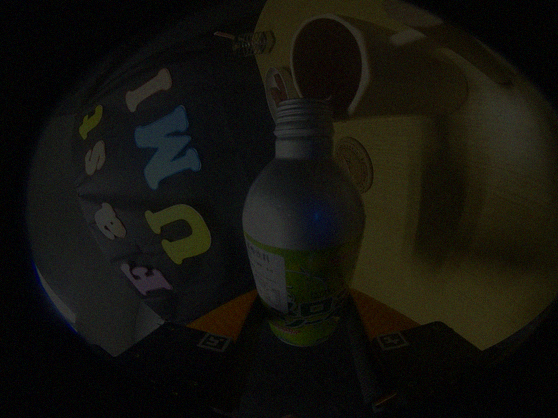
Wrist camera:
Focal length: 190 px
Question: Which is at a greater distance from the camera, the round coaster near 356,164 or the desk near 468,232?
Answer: The round coaster.

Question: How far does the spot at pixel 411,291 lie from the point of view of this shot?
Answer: Approx. 22.3 centimeters.

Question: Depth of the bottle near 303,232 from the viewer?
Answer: Approx. 7.3 centimeters.

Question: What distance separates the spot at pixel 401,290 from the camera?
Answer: Approx. 24.9 centimeters.

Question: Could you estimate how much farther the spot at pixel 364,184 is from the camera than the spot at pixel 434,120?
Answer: Approx. 15.5 centimeters.

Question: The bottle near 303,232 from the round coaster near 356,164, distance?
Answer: Approx. 22.9 centimeters.

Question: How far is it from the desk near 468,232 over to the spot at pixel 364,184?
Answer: Approx. 17.1 centimeters.

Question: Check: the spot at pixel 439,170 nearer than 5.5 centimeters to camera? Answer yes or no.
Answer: No.

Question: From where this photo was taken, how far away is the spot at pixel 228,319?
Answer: Approx. 9.5 centimeters.

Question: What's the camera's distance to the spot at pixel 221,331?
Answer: Approx. 8.0 centimeters.

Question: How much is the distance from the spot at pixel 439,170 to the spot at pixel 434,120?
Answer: Approx. 5.4 centimeters.

